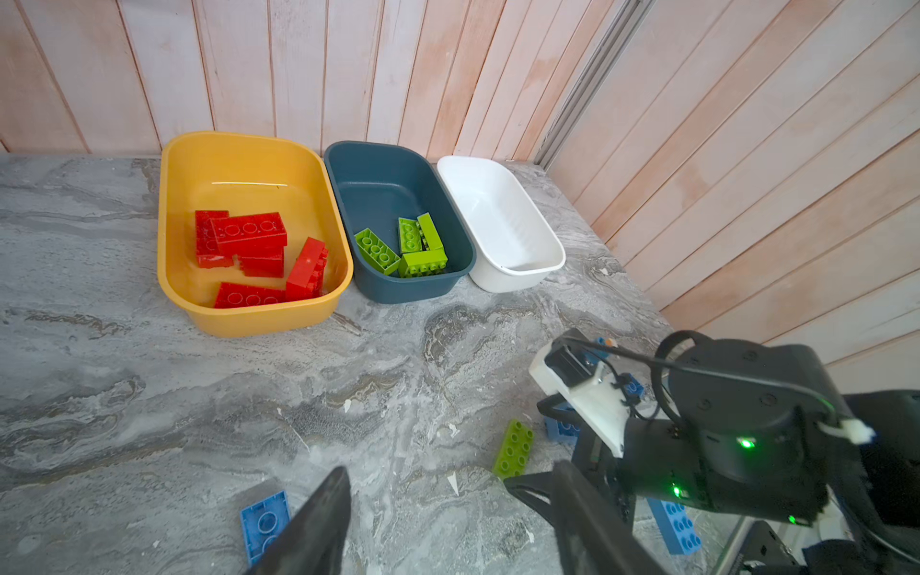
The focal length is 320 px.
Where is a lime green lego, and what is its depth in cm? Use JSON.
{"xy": [509, 465], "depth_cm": 34.6}
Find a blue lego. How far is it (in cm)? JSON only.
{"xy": [263, 518], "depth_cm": 24.7}
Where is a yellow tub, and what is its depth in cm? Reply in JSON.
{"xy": [244, 174], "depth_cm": 42.0}
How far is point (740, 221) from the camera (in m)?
0.573
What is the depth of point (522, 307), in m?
0.505
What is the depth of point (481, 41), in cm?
54.3
